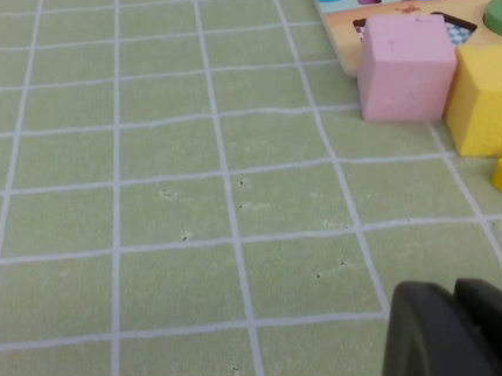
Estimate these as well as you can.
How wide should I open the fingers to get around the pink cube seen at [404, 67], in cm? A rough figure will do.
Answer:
Approx. 4 centimetres.
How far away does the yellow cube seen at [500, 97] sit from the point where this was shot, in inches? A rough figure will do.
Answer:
Approx. 12 inches.
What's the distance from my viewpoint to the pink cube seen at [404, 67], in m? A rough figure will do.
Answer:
Approx. 0.32 metres.
